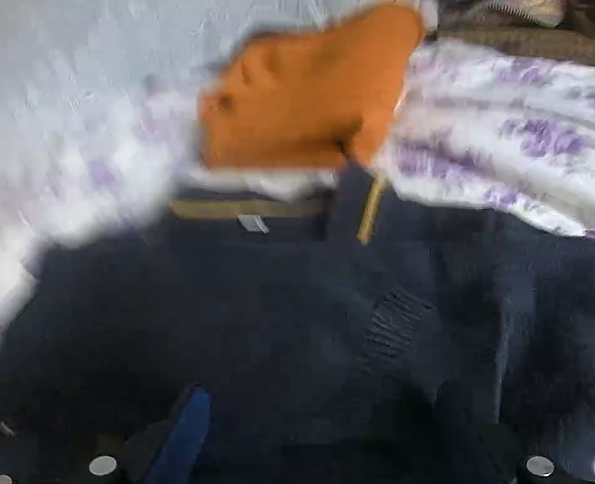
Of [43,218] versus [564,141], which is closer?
[564,141]

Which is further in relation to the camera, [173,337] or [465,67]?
[465,67]

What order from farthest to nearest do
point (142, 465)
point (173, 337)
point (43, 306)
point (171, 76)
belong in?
point (171, 76), point (43, 306), point (173, 337), point (142, 465)

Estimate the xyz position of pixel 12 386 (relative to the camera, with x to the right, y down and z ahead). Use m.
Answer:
(-0.172, 0.078, 0.173)

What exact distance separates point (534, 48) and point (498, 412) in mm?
440

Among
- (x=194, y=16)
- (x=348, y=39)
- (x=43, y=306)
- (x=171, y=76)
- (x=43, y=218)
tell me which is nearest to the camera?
(x=43, y=306)

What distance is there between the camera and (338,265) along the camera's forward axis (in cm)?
18.5

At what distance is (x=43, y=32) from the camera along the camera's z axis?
0.56 metres

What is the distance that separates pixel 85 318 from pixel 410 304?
0.18m

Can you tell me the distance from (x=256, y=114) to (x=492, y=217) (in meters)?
0.18

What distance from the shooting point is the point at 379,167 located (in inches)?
9.87

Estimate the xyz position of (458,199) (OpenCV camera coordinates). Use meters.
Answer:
(0.090, -0.025, 0.205)

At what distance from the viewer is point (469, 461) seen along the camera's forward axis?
0.252 feet

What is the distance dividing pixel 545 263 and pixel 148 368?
0.612 feet

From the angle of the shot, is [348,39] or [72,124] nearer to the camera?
[348,39]

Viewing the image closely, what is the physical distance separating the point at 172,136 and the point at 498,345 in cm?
37.2

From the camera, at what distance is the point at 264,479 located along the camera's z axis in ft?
0.37

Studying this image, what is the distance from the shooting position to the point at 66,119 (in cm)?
67.8

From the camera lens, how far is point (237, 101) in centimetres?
30.1

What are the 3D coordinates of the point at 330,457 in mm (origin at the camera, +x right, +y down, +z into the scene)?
(10, 70, 113)

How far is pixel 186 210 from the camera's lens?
0.26 m

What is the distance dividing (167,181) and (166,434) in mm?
283

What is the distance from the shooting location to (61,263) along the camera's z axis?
26.3cm
